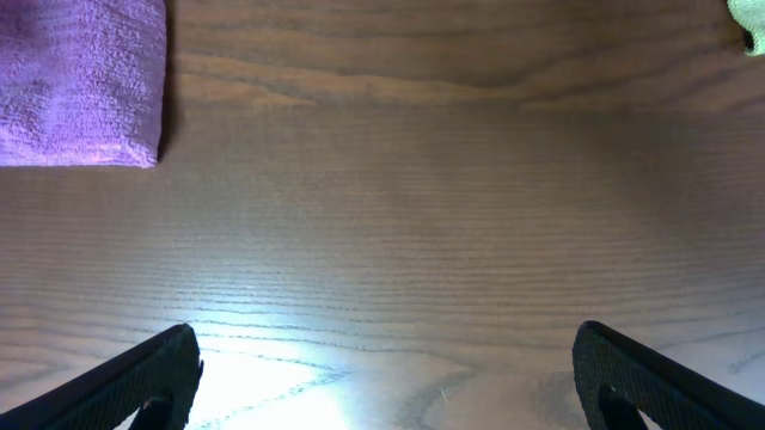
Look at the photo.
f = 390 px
Gripper-to-purple cloth at pixel <84, 47> alignment offset, please.
=> The move is 17.4 centimetres left and 6.6 centimetres up.
How far in the gripper's pointing direction does the purple cloth at pixel <84, 47> lie beyond the fingertips?
=> 17.2 centimetres in the pointing direction.
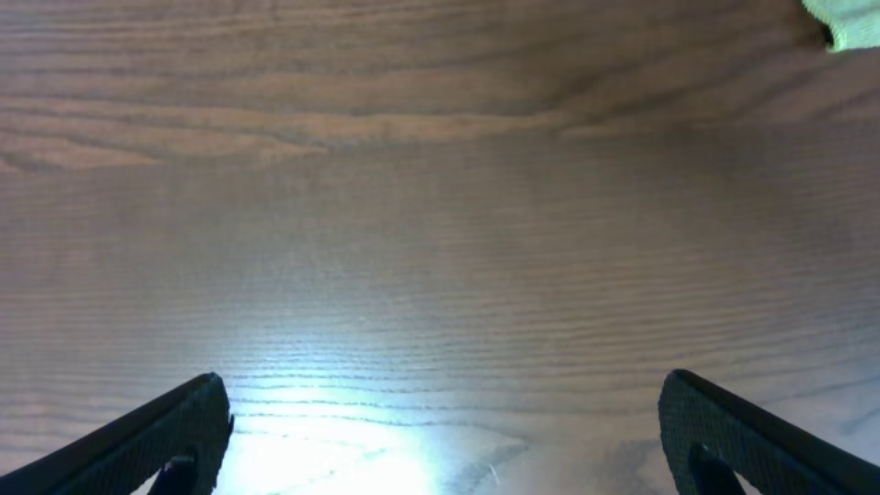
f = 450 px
Gripper-to-lime-green cloth at pixel <857, 32> alignment offset, please.
=> The move is 23.1 centimetres right and 7.7 centimetres up.
How far in the gripper's pointing direction does the lime-green cloth at pixel <857, 32> lie beyond the fingertips?
=> 20.2 centimetres in the pointing direction.
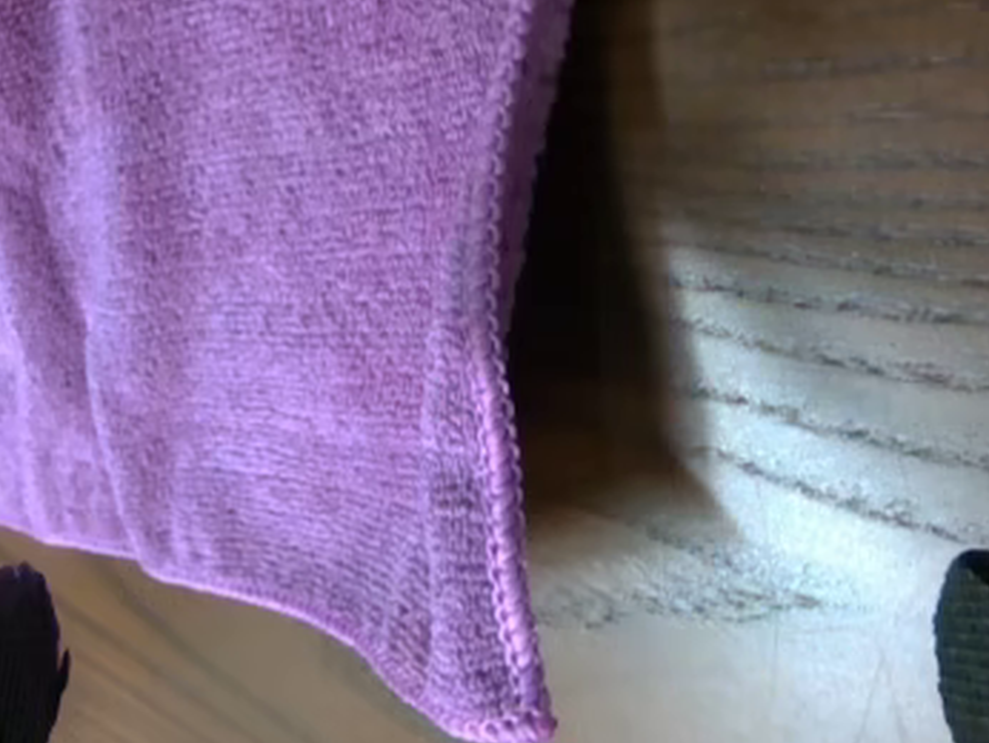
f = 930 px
Gripper-to-purple cloth at pixel <152, 21> alignment offset, please.
=> The move is 5.9 centimetres left and 4.7 centimetres up.
How far in the gripper's pointing direction does the purple cloth at pixel <152, 21> lie beyond the fingertips?
=> 9.8 centimetres in the pointing direction.
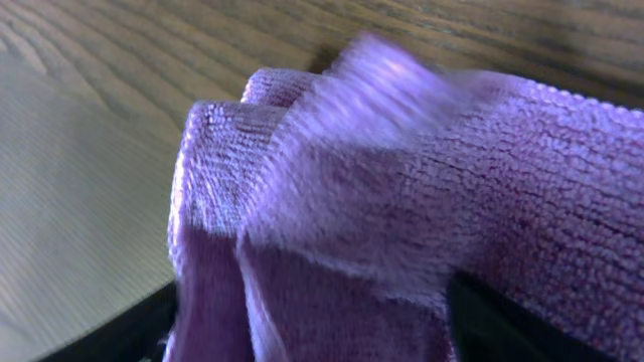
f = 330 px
Gripper-to-purple cloth at pixel <385, 174> alignment offset, please.
=> The move is 1.9 centimetres right and 3.4 centimetres up.
How far in the gripper's pointing direction does the purple cloth at pixel <385, 174> lie beyond the fingertips?
=> 1.4 centimetres in the pointing direction.
